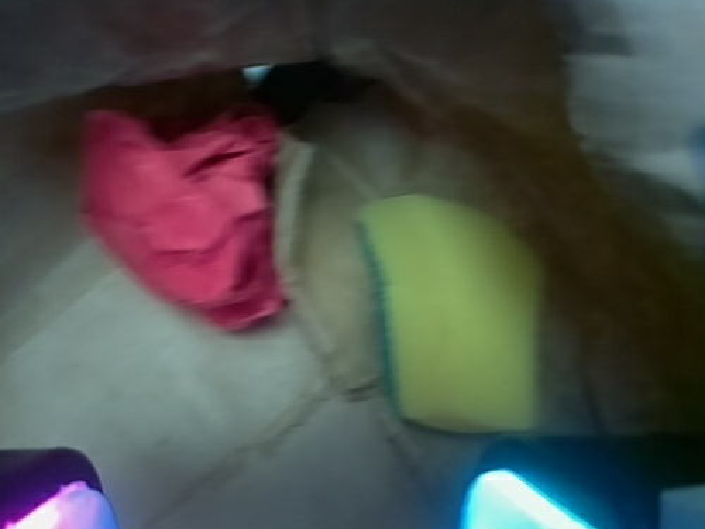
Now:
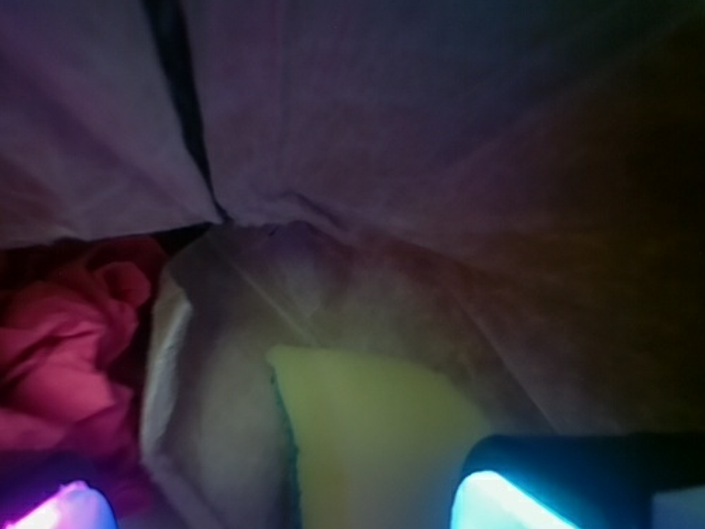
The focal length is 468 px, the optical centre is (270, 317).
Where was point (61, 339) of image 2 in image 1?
[227, 155]
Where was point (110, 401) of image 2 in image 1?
[262, 205]
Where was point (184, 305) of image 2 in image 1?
[305, 150]
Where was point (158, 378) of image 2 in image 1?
[289, 201]
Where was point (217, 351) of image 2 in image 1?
[317, 208]
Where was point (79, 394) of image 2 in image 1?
[242, 195]
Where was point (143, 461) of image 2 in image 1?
[277, 265]
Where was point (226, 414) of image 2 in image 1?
[326, 255]
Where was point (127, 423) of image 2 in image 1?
[266, 234]
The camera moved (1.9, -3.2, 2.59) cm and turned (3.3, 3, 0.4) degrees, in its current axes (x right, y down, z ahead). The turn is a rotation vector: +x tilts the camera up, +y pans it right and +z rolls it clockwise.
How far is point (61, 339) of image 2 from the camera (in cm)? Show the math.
Match in image 1: (227, 155)
Lens distortion: small
With the camera's turn undone = (227, 155) rotated by (-3.3, -3, -0.4) degrees = (202, 184)
Shift in y = 184 - 339 = -155 px
Pixels from centre = 184 - 317 = -133 px
Depth = (focal length * move down - pixels from centre * move ahead) / shift = (468 * (-3.2) - (-133) * 2.59) / (-155) = (-1497.6 - (-344.47)) / (-155) = -1153.13 / (-155) = 7.4 cm
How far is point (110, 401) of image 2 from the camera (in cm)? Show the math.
Match in image 1: (262, 205)
Lens distortion: small
With the camera's turn undone = (262, 205) rotated by (-3.3, -3, -0.4) degrees = (237, 233)
Shift in y = 233 - 401 = -168 px
Pixels from centre = 233 - 317 = -84 px
Depth = (focal length * move down - pixels from centre * move ahead) / shift = (468 * (-3.2) - (-84) * 2.59) / (-168) = (-1497.6 - (-217.56)) / (-168) = -1280.04 / (-168) = 7.6 cm
